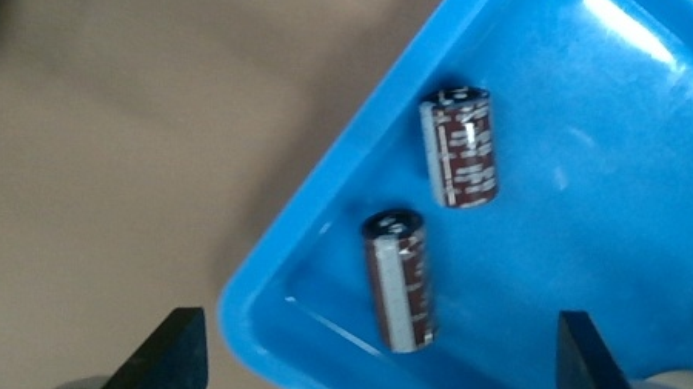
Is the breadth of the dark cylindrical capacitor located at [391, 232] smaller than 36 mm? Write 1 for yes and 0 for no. 1
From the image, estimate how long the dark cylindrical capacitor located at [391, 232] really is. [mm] 65 mm.
